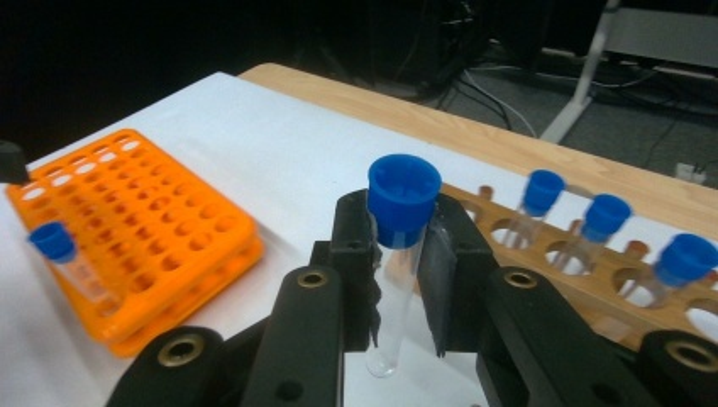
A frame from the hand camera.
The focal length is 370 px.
Q: From the camera's point of view, is pixel <173, 180> more than 20 centimetres away?
A. No
B. Yes
A: B. Yes
Q: How far is the wooden rack seen at <612, 289> from where the picture was taken?
A. 17.3 centimetres
B. 37.0 centimetres
C. 3.8 centimetres
D. 8.1 centimetres
A: A. 17.3 centimetres
Q: Is pixel <405, 211> less than 10 centimetres out from the lens?
A. No
B. Yes
A: B. Yes
